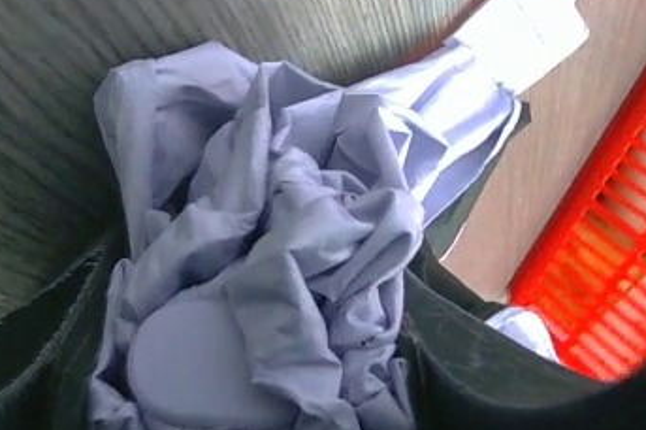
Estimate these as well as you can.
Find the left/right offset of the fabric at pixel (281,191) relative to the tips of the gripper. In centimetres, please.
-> right by 0.6 cm
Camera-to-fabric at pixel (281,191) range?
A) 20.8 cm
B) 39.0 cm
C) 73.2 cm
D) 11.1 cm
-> D)
